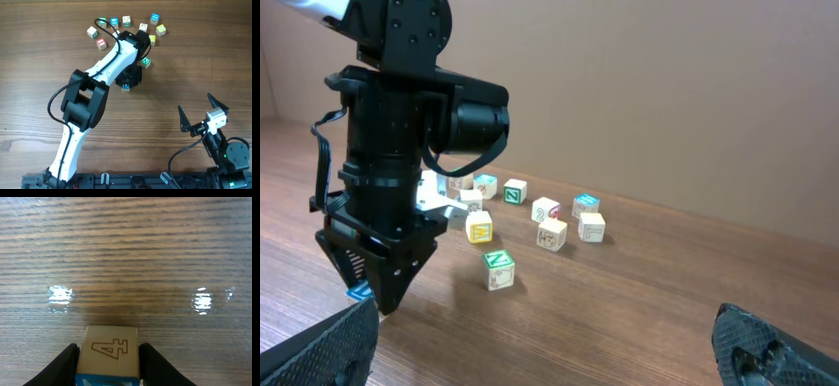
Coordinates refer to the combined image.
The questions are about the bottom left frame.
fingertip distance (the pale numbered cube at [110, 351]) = 1.2 cm
